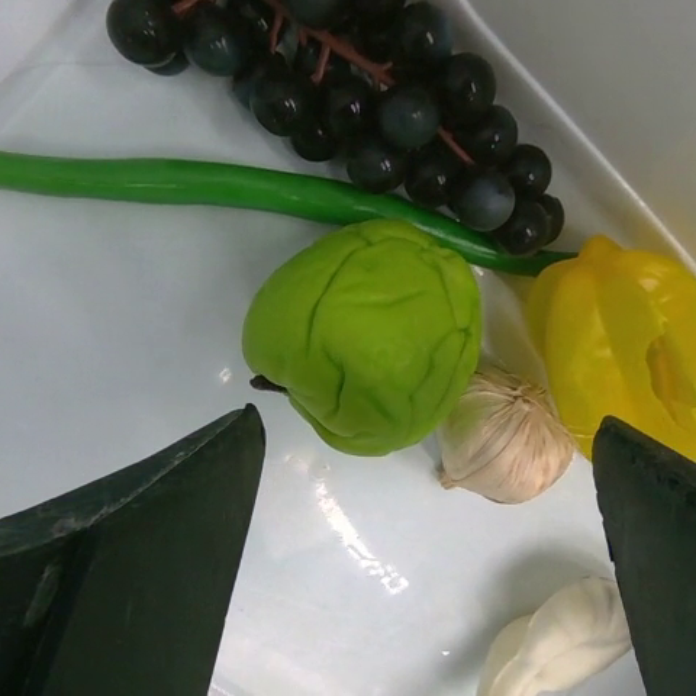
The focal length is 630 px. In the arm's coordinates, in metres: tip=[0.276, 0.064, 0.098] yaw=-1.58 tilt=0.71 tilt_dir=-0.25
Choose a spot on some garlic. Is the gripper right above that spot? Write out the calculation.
Garlic: at (503, 438)
Going straight down, the gripper lands at: (412, 411)
Error right in the picture ≈ 0.031 m
Error up in the picture ≈ -0.016 m
Picture right, in the arm's axes = (cos(yaw), sin(yaw)) = (cos(-1.58), sin(-1.58)) = (-0.009, -1.000)
Picture up, in the arm's axes = (-sin(yaw), cos(yaw)) = (1.000, -0.009)
Move = error right × picture right + error up × picture up = 0.031 × (-0.009, -1.000) + (-0.016) × (1.000, -0.009) = (-0.016, -0.031) m
New position = tip + move = (0.276, 0.064) + (-0.016, -0.031) = (0.260, 0.033) m
Length of the move = √((-0.016)² + (-0.031)²) = 0.035 m
Lined up (within 0.02 m)? 0.035 ≥ 0.02, so no
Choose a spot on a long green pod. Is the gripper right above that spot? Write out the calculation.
Long green pod: at (192, 180)
Going straight down, the gripper lands at: (412, 411)
Error right in the picture ≈ -0.061 m
Error up in the picture ≈ 0.062 m
Picture right, in the arm's axes = (cos(yaw), sin(yaw)) = (cos(-1.58), sin(-1.58)) = (-0.009, -1.000)
Picture up, in the arm's axes = (-sin(yaw), cos(yaw)) = (1.000, -0.009)
Move = error right × picture right + error up × picture up = -0.061 × (-0.009, -1.000) + 0.062 × (1.000, -0.009) = (0.063, 0.060) m
New position = tip + move = (0.276, 0.064) + (0.063, 0.060) = (0.339, 0.124) m
Length of the move = √(0.063² + 0.060²) = 0.087 m
Lined up (within 0.02 m)? 0.087 ≥ 0.02, so no
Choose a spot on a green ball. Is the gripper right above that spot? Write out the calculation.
Green ball: at (366, 337)
Going straight down, the gripper lands at: (412, 411)
Error right in the picture ≈ -0.012 m
Error up in the picture ≈ 0.021 m
Picture right, in the arm's axes = (cos(yaw), sin(yaw)) = (cos(-1.58), sin(-1.58)) = (-0.009, -1.000)
Picture up, in the arm's axes = (-sin(yaw), cos(yaw)) = (1.000, -0.009)
Move = error right × picture right + error up × picture up = -0.012 × (-0.009, -1.000) + 0.021 × (1.000, -0.009) = (0.021, 0.012) m
New position = tip + move = (0.276, 0.064) + (0.021, 0.012) = (0.297, 0.076) m
Length of the move = √(0.021² + 0.012²) = 0.024 m
Lined up (within 0.02 m)? 0.024 ≥ 0.02, so no
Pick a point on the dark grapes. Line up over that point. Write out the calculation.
Dark grapes: at (380, 87)
Going straight down, the gripper lands at: (412, 411)
Error right in the picture ≈ -0.004 m
Error up in the picture ≈ 0.088 m
Picture right, in the arm's axes = (cos(yaw), sin(yaw)) = (cos(-1.58), sin(-1.58)) = (-0.009, -1.000)
Picture up, in the arm's axes = (-sin(yaw), cos(yaw)) = (1.000, -0.009)
Move = error right × picture right + error up × picture up = -0.004 × (-0.009, -1.000) + 0.088 × (1.000, -0.009) = (0.088, 0.003) m
New position = tip + move = (0.276, 0.064) + (0.088, 0.003) = (0.364, 0.067) m
Length of the move = √(0.088² + 0.003²) = 0.088 m
Lined up before the move (within 0.02 m)? 0.088 ≥ 0.02, so no
